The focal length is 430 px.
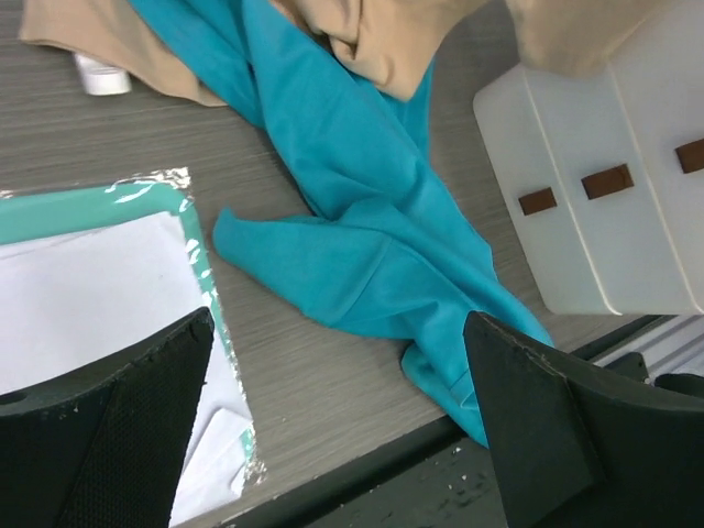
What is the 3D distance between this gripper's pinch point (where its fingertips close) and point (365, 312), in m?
0.194

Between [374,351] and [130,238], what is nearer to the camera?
[130,238]

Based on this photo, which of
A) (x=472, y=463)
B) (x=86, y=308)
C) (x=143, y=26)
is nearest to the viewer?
(x=86, y=308)

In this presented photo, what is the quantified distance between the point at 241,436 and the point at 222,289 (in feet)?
0.382

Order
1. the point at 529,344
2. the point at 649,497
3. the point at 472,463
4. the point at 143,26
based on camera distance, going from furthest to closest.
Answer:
the point at 472,463
the point at 143,26
the point at 529,344
the point at 649,497

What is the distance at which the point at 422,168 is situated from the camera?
0.396 metres

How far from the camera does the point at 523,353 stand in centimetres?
10.3

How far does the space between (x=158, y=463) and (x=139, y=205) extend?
0.271 m

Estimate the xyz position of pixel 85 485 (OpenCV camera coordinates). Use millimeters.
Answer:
(-48, 39, 76)

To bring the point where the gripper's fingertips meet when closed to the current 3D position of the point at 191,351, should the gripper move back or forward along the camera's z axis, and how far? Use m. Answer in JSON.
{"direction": "back", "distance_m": 0.019}

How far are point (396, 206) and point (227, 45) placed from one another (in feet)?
0.621

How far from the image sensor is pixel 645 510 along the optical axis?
0.067 metres

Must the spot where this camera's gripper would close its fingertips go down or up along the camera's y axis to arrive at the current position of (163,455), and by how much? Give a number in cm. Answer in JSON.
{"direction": "down", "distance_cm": 3.0}

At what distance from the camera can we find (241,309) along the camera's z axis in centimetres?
35.7

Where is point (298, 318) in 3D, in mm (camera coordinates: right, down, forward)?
(-47, 45, 375)

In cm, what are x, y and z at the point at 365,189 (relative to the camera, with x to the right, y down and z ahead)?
(1.1, -6.6, 37.2)

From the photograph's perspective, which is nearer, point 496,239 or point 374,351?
point 374,351

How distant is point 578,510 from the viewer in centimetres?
8.2

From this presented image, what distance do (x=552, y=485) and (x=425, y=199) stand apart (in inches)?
12.51

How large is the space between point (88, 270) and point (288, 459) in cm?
21.7

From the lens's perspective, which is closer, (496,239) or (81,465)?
(81,465)

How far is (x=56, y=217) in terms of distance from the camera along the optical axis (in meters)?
0.309

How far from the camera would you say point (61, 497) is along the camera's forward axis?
0.229 ft

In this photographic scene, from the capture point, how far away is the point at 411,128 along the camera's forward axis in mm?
431

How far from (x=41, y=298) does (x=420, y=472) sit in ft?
1.145

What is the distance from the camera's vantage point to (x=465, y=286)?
14.86 inches

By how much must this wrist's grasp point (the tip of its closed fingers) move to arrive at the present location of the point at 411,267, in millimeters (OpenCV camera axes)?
(50, -17, 191)
